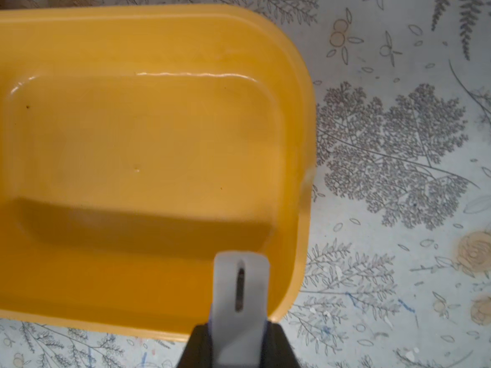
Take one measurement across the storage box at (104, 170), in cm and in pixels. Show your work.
Actual size ≈ 16.4 cm
Endpoints: (100, 7), (108, 332)
Apparent size = √((108 - 100)² + (332 - 7)²) = 325 px
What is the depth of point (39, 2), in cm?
21.6
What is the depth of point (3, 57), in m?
0.19
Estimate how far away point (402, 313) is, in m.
0.20
